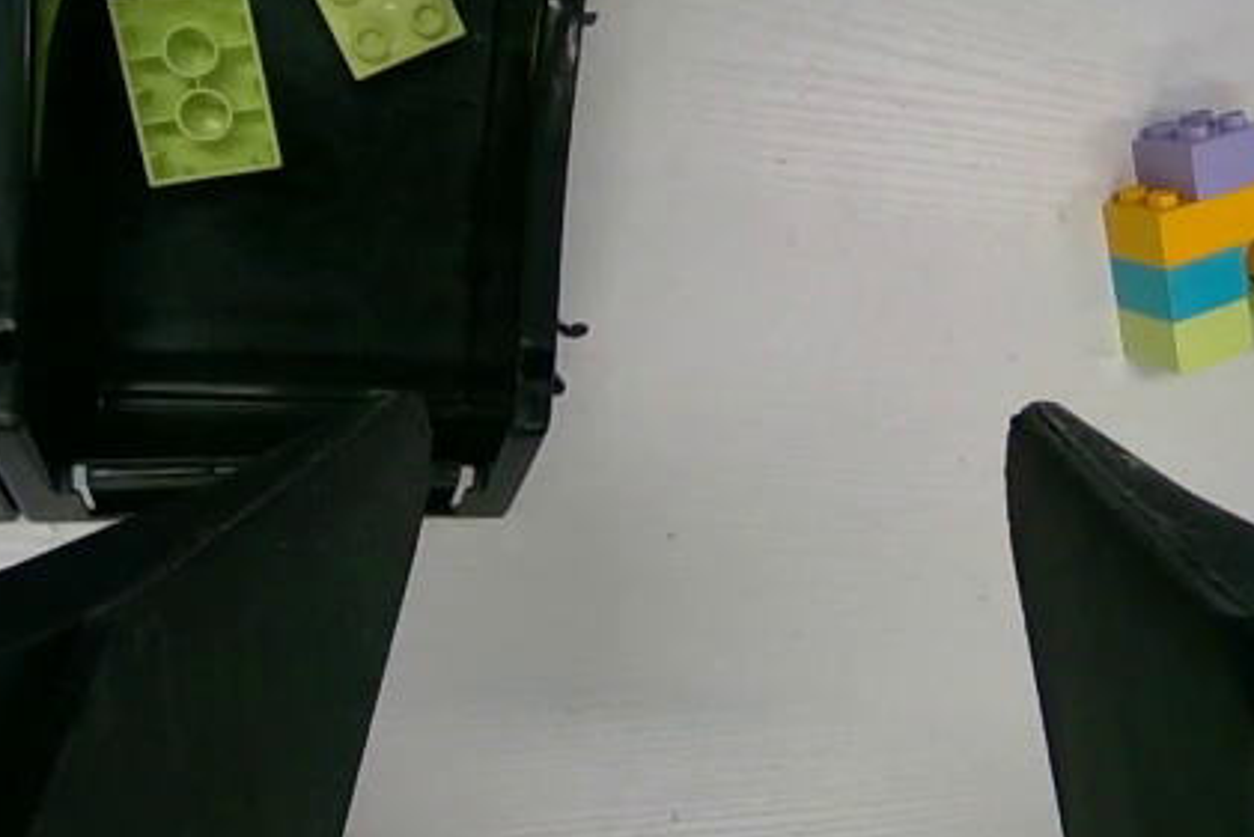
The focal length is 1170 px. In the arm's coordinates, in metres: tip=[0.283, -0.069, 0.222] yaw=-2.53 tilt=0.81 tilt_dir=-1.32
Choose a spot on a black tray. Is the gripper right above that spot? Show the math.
Black tray: pixel (171, 329)
Going straight down, the gripper lands at: (530, 289)
Gap right in the image ≈ -0.085 m
Gap up in the image ≈ -0.016 m
Image right, in the arm's axes = (cos(yaw), sin(yaw)) = (cos(-2.53), sin(-2.53)) = (-0.819, -0.574)
Image up, in the arm's axes = (-sin(yaw), cos(yaw)) = (0.574, -0.819)
Move = gap right · image right + gap up · image up = -0.085 · (-0.819, -0.574) + (-0.016) · (0.574, -0.819) = (0.060, 0.062) m
Target = tip + move = (0.283, -0.069) + (0.060, 0.062) = (0.343, -0.007) m
Distance to move = √(0.060² + 0.062²) = 0.086 m
Lined up (within 0.02 m)? 0.086 ≥ 0.02, so no
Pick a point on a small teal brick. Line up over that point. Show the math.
Small teal brick: pixel (1210, 284)
Going straight down, the gripper lands at: (530, 289)
Gap right in the image ≈ 0.234 m
Gap up in the image ≈ -0.013 m
Image right, in the arm's axes = (cos(yaw), sin(yaw)) = (cos(-2.53), sin(-2.53)) = (-0.819, -0.574)
Image up, in the arm's axes = (-sin(yaw), cos(yaw)) = (0.574, -0.819)
Move = gap right · image right + gap up · image up = 0.234 · (-0.819, -0.574) + (-0.013) · (0.574, -0.819) = (-0.199, -0.124) m
Target = tip + move = (0.283, -0.069) + (-0.199, -0.124) = (0.084, -0.193) m
Distance to move = √((-0.199)² + (-0.124)²) = 0.234 m
Lined up before the move (within 0.02 m)? 0.234 ≥ 0.02, so no
